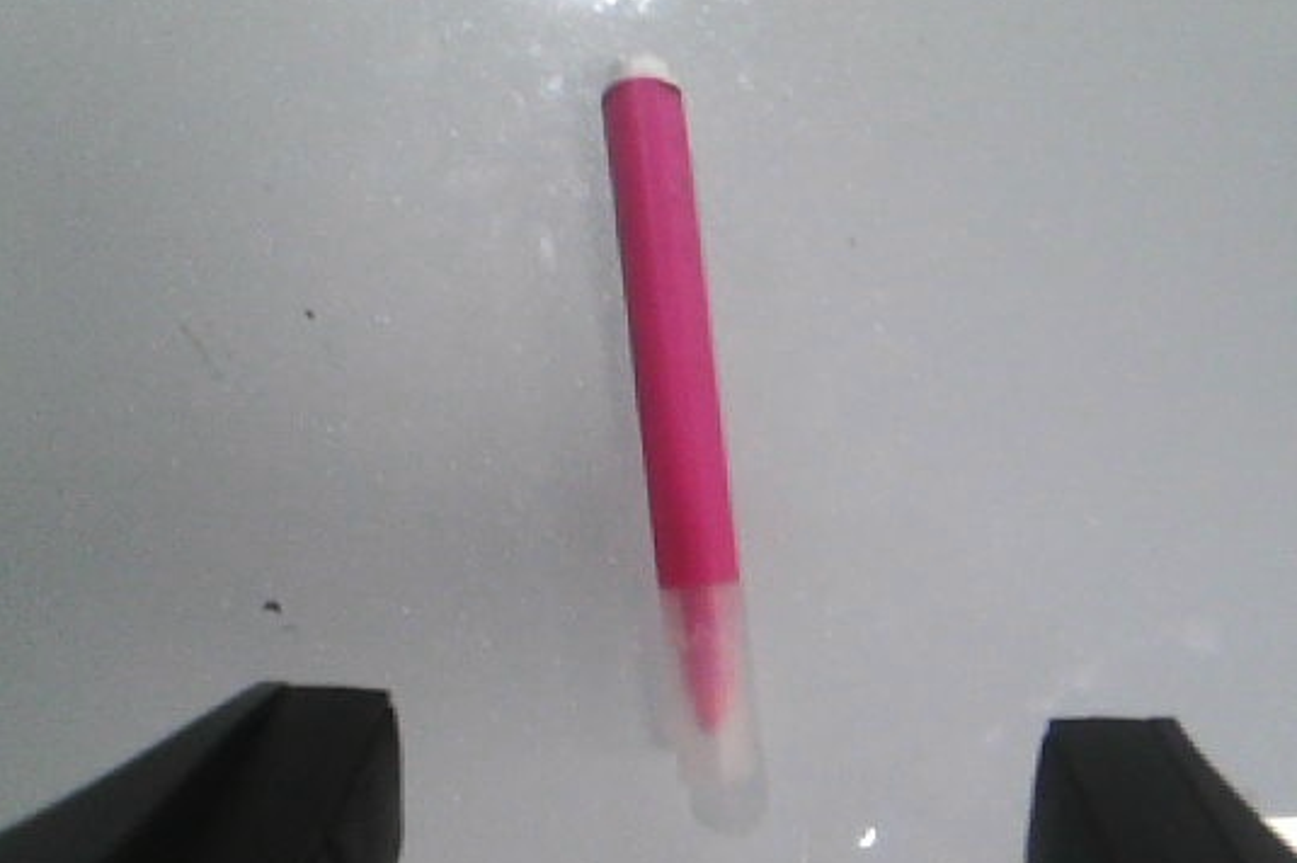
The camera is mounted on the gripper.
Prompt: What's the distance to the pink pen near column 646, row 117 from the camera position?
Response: 0.219 meters.

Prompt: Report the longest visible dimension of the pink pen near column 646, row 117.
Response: 0.139 meters.

